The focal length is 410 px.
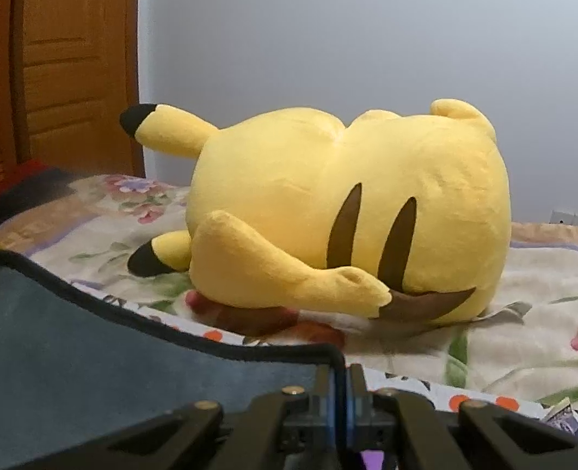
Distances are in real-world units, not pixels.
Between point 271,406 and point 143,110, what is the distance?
1.743 feet

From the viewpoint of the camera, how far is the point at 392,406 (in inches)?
3.52

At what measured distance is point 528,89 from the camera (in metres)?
1.16

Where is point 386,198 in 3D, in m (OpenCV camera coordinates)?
(0.095, -0.037, 0.386)

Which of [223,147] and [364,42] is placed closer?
[223,147]

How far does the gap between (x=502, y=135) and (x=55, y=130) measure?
173.7 cm

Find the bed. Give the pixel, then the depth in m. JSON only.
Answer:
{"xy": [529, 336], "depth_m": 0.389}

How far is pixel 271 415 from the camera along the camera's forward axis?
82mm

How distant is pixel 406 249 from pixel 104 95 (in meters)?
1.74

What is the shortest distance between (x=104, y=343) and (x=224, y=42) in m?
1.68

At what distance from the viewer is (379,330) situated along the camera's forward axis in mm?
437

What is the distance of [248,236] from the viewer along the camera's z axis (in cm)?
36.4

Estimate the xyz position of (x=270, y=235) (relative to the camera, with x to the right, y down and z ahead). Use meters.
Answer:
(-0.020, 0.000, 0.425)

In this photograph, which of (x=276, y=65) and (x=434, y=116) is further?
(x=276, y=65)

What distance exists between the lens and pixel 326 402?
99 millimetres

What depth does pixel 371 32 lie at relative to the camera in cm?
134.1

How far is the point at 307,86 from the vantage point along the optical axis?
4.987 feet

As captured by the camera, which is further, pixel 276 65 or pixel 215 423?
pixel 276 65
